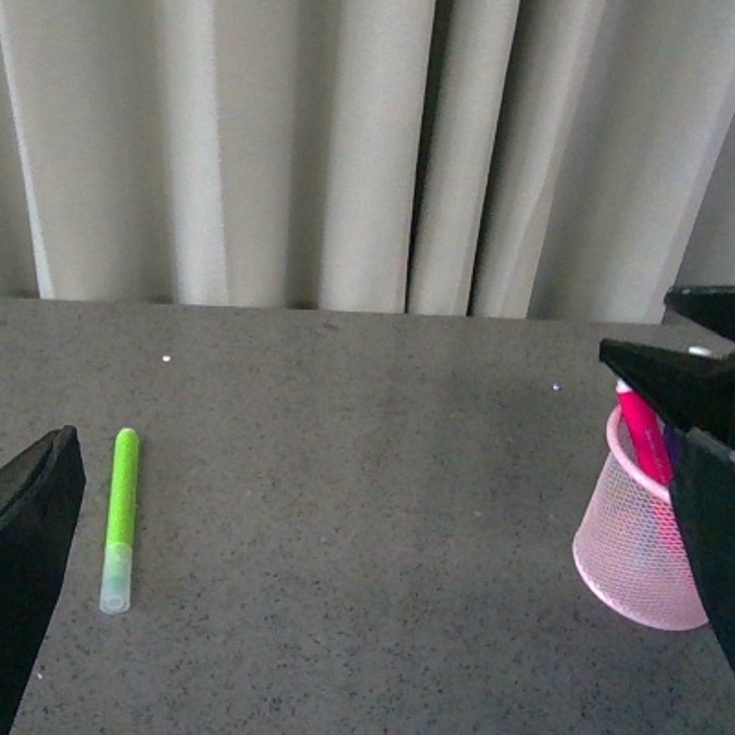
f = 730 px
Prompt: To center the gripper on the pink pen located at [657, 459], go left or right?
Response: right

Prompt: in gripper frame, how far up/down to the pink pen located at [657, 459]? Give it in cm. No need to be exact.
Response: down by 17

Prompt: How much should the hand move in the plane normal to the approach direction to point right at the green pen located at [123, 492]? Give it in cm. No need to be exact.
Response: left by 12, then down by 26

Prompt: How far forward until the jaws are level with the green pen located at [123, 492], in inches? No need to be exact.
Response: 10

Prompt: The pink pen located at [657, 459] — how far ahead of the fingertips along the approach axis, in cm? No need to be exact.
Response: 19

